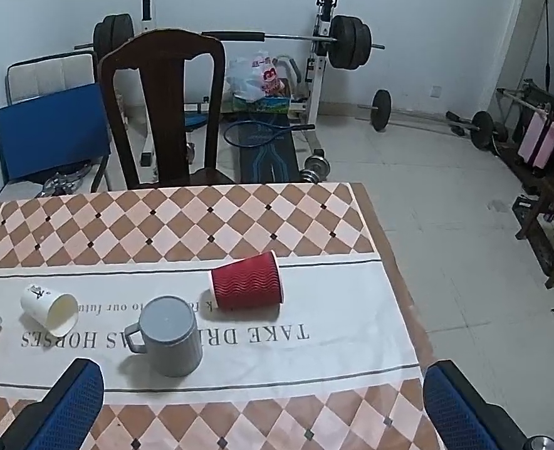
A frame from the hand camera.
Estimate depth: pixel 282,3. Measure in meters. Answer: 2.096 m
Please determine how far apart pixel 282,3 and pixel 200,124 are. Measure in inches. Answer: 36.3 in
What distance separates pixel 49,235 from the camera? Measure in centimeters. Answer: 69.2 cm
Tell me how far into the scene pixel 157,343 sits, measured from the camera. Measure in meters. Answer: 0.461 m
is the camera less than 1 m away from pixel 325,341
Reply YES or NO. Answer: YES
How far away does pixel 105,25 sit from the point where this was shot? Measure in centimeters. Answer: 167.4 cm
